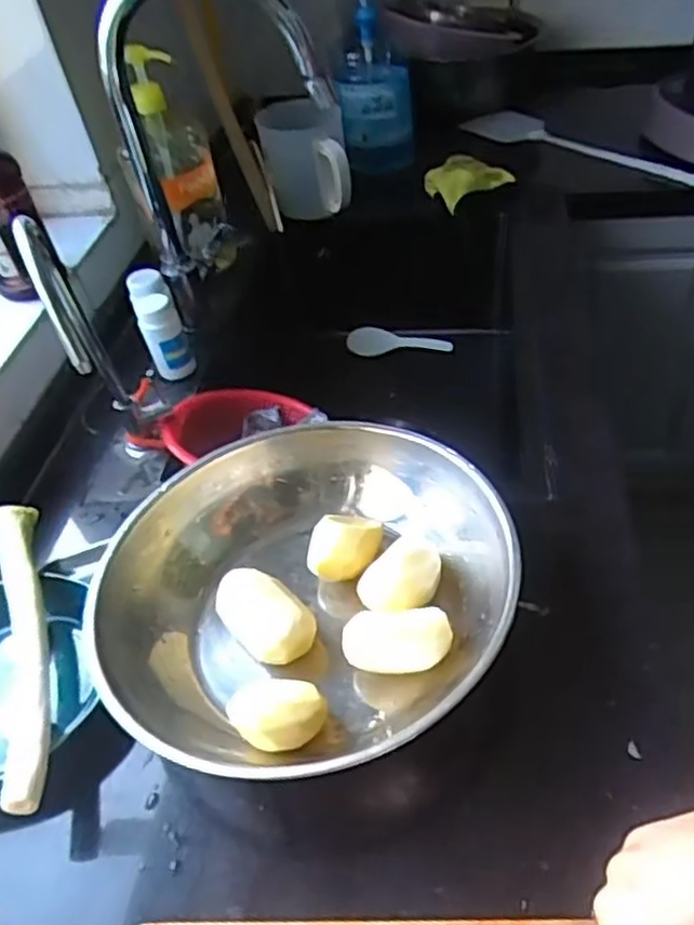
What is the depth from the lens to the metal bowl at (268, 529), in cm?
56.6
